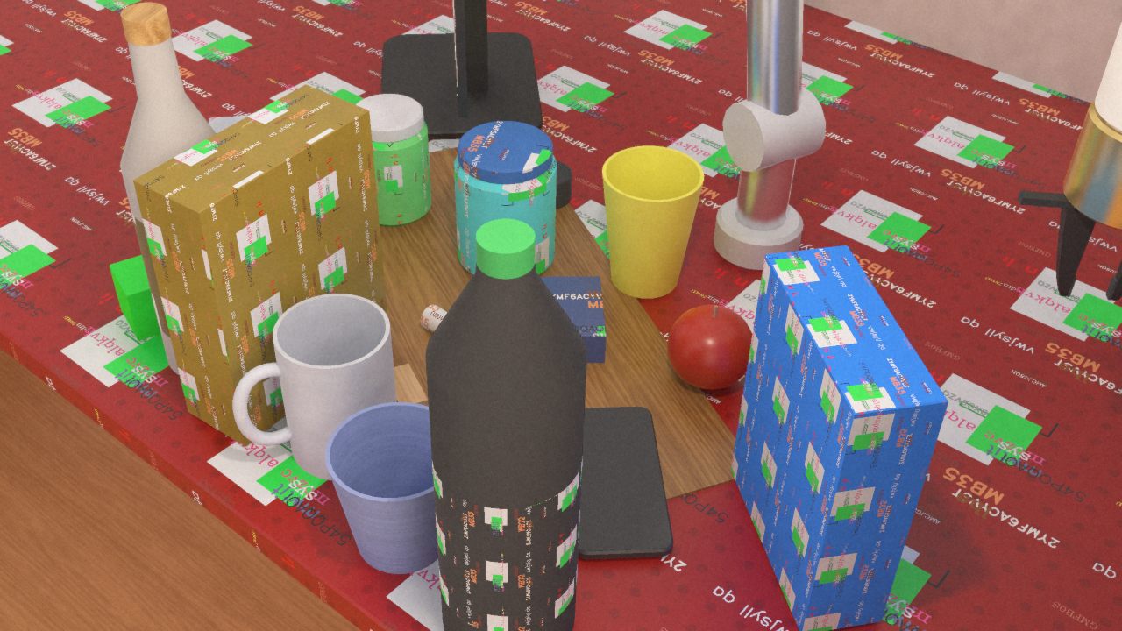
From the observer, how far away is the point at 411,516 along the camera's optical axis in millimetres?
794

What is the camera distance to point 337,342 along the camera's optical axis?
92.6 centimetres

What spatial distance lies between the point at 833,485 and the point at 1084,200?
22.9 centimetres

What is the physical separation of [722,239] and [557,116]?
0.291 meters

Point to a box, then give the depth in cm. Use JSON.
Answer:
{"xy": [832, 436], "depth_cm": 71.6}

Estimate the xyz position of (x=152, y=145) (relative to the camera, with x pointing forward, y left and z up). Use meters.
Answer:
(0.860, 0.285, 0.119)

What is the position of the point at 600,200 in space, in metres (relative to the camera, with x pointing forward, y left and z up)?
(1.197, -0.039, 0.112)

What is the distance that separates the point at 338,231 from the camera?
0.921 m

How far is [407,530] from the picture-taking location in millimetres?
805

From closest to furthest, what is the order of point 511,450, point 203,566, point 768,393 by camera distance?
point 511,450 < point 768,393 < point 203,566

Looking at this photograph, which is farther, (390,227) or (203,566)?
(203,566)

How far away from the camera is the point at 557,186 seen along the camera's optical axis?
116.2 cm

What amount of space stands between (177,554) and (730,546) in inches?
45.27

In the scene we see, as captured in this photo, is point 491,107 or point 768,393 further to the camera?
point 491,107

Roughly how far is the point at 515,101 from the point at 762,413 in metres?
0.593

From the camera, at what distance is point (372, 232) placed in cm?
95.7

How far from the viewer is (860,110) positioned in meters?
1.339

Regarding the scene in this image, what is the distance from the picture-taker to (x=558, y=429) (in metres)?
0.663

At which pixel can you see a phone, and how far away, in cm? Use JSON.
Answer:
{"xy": [622, 487], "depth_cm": 89.6}
